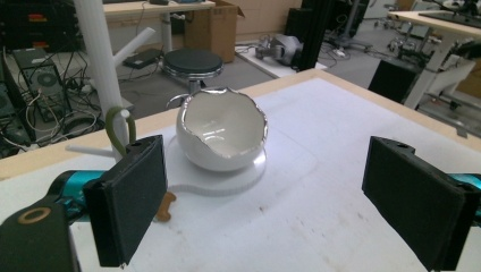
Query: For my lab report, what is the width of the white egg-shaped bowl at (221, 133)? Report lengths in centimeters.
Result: 13.0 cm
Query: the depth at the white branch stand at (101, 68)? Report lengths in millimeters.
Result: 221 mm
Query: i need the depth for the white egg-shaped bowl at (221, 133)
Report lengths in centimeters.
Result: 40.6 cm
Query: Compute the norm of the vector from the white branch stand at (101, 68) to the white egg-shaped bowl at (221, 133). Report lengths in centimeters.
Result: 21.6 cm
